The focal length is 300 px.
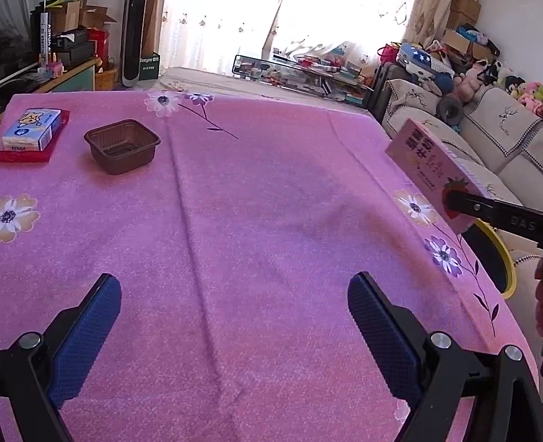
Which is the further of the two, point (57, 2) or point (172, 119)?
point (57, 2)

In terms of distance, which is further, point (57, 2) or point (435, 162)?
point (57, 2)

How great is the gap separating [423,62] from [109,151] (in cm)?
254.9

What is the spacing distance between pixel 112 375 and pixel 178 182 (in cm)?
20.3

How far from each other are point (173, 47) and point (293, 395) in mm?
2969

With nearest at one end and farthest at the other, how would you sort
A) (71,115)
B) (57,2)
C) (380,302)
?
1. (380,302)
2. (71,115)
3. (57,2)

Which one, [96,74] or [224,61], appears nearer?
[96,74]

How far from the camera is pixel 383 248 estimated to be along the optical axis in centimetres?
30.9

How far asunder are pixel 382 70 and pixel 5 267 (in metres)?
2.92

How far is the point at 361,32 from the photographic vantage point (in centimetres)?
240.1

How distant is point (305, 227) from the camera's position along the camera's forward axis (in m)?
0.30

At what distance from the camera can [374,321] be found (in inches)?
3.67

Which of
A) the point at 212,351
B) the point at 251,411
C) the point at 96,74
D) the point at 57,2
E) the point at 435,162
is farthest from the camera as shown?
the point at 96,74

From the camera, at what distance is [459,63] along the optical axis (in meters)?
2.09

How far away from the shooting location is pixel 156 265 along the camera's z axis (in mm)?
219

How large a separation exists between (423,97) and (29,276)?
2518 millimetres

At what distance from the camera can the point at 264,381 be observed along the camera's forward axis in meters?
0.18

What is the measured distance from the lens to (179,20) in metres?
2.22

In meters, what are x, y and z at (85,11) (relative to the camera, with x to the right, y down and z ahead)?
(-1.204, -1.402, 1.351)

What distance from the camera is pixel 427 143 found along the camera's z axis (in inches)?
10.40

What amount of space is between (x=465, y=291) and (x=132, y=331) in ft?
1.12

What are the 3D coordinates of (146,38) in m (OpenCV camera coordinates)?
(-1.028, -1.553, 2.053)

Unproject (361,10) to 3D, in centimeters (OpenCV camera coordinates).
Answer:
(92.7, -193.8, 224.6)
